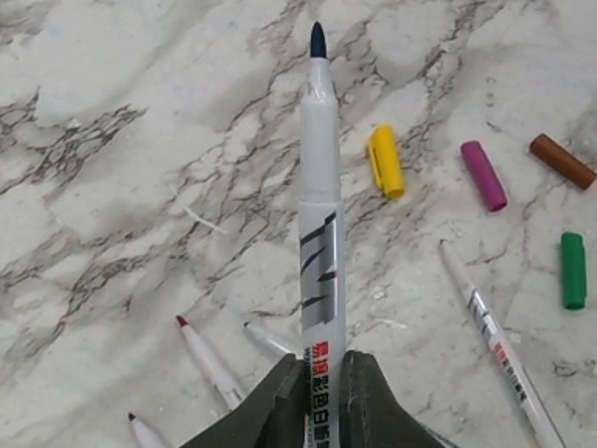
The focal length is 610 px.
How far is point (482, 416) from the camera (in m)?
0.292
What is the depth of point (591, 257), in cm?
33.6
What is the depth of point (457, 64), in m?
0.378
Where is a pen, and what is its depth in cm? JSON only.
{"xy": [322, 210], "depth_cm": 13.4}
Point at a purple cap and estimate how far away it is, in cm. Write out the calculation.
Position in the image: (481, 168)
Endpoints: (468, 141), (500, 209)
Apparent size = sqrt((500 - 468)^2 + (209 - 141)^2) = 75 px
Real size ≈ 4.4 cm
Depth = focal length * real size / apparent size = 610 * 4.4 / 75 = 35.8 cm
